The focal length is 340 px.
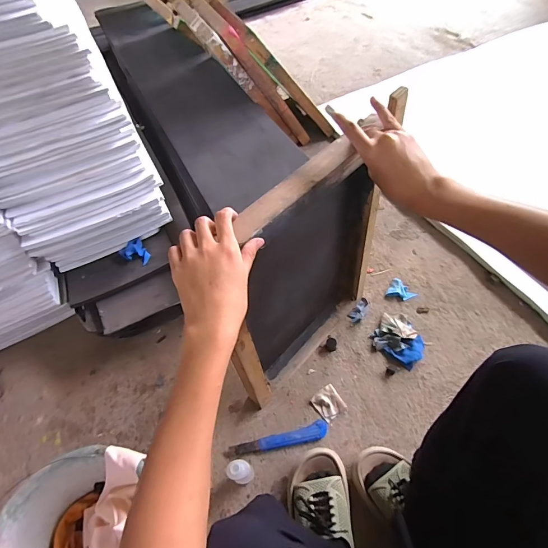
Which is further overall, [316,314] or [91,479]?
[316,314]

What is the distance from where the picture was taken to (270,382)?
0.709 meters

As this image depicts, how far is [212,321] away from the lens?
304 millimetres

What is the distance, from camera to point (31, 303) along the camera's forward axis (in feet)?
2.488

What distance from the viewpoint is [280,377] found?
717 mm

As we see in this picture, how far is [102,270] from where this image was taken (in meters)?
0.816

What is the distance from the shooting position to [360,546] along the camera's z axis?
556 mm

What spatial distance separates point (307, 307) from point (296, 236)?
0.169 m

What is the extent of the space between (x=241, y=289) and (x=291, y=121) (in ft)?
3.218

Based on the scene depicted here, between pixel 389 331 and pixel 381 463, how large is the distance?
0.265 m

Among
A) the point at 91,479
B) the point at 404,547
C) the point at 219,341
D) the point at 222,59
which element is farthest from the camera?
the point at 222,59

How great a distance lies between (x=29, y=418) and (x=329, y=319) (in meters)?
0.682

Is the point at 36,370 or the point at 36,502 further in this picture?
the point at 36,370

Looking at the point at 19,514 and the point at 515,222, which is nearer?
the point at 515,222

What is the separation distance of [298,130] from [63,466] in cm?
110.3

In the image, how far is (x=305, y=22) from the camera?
188.4 centimetres

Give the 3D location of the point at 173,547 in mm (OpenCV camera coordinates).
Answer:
(-68, 185, 232)

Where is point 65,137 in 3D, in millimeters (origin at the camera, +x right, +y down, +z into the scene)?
(-402, -264, 661)

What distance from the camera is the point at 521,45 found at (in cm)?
133.3

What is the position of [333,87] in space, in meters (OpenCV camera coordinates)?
(0.249, -0.779, 1.428)

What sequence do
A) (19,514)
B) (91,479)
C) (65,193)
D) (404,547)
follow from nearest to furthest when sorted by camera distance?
1. (404,547)
2. (19,514)
3. (91,479)
4. (65,193)

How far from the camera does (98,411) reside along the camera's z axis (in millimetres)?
731

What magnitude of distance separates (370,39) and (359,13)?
1.076 feet
